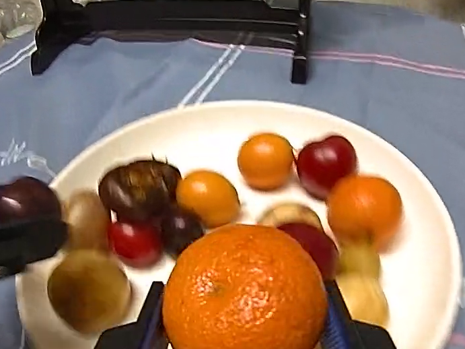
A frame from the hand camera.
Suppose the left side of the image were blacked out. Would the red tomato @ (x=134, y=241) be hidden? Yes
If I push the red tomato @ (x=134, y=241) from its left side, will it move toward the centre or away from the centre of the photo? Toward the centre
